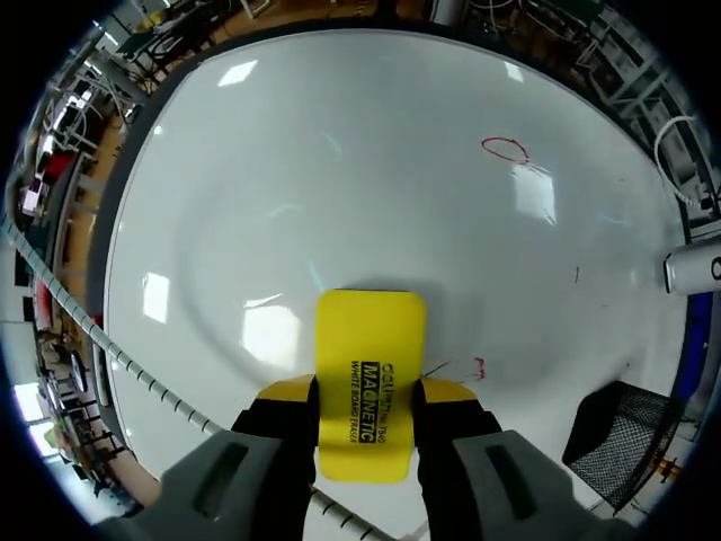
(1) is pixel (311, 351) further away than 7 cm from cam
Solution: yes
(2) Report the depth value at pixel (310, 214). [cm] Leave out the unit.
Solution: 13.5
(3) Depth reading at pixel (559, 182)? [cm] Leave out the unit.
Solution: 12.7
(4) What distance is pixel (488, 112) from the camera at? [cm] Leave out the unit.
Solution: 13.5
